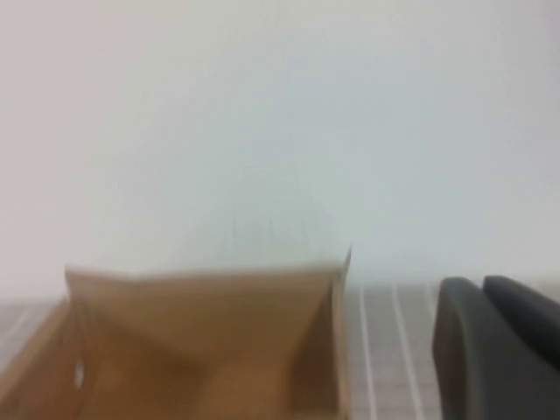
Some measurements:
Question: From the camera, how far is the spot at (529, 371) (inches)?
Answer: 1.9 in

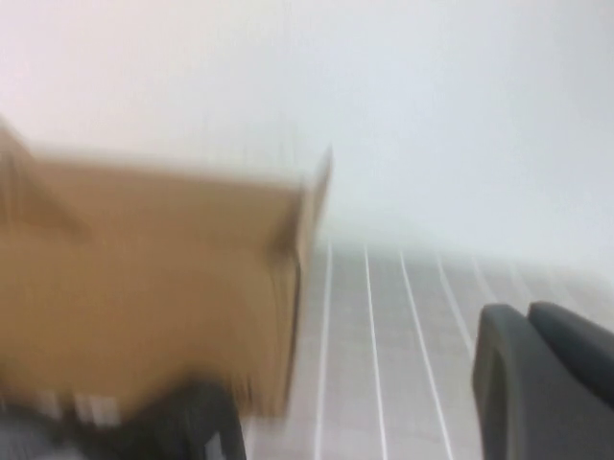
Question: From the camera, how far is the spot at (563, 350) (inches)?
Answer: 3.4 in

